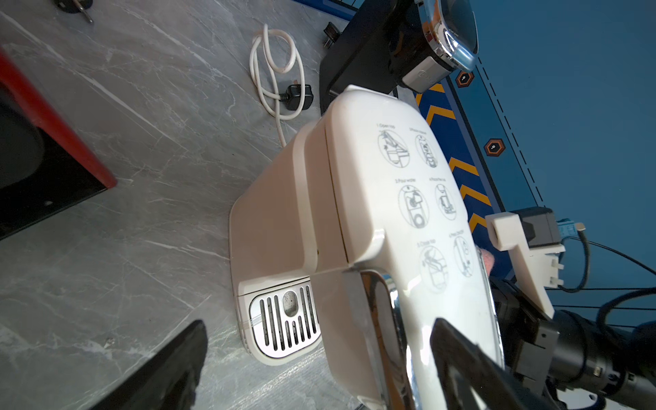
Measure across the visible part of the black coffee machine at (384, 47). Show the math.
Real span ≈ 27.0 cm
Endpoints: (321, 61), (476, 28)
Span in the image = √((476 - 321)² + (61 - 28)²) = 158 px
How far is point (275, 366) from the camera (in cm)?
27.9
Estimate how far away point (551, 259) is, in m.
0.210
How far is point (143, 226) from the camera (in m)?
0.252
